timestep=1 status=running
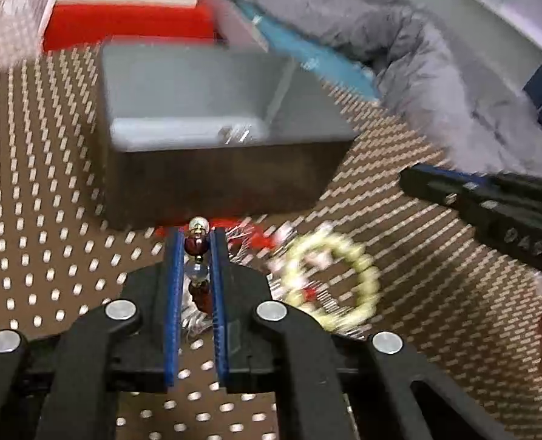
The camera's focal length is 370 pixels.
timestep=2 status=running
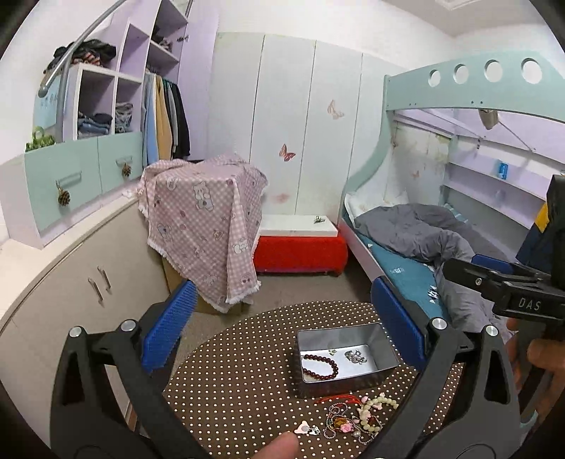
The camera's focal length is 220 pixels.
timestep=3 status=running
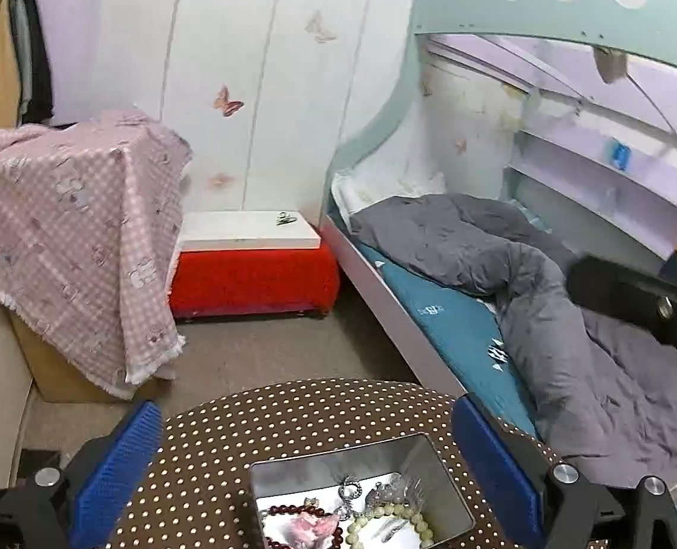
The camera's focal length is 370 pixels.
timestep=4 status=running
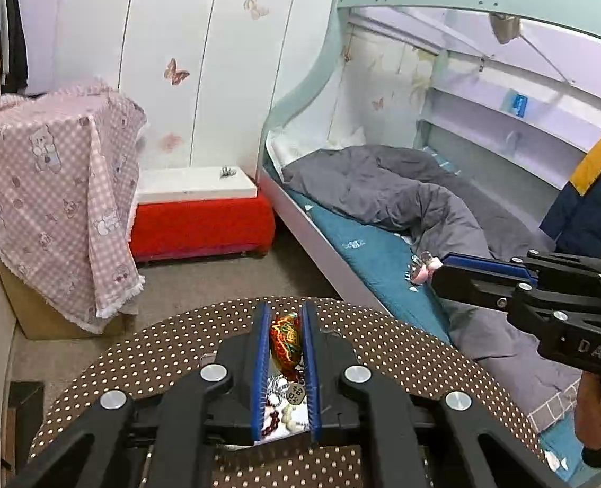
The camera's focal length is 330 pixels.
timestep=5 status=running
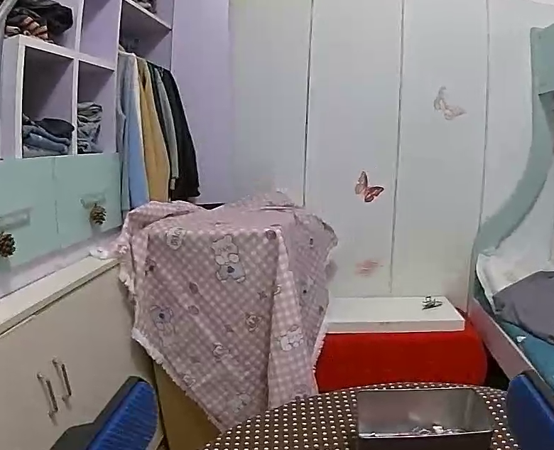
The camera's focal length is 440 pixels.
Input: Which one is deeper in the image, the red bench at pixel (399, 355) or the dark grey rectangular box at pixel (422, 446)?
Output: red bench
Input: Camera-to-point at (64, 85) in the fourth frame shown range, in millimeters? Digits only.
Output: 1058
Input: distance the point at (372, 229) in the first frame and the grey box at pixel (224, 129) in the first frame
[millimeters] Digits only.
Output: 135
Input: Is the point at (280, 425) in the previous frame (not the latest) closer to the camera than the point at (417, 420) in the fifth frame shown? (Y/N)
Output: Y
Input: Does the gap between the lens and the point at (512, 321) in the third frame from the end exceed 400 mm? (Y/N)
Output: Y
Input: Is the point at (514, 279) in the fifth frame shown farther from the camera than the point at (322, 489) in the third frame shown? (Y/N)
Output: Y
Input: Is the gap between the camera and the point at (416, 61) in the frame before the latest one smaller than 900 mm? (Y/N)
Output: N
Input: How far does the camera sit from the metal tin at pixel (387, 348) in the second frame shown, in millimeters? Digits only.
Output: 266
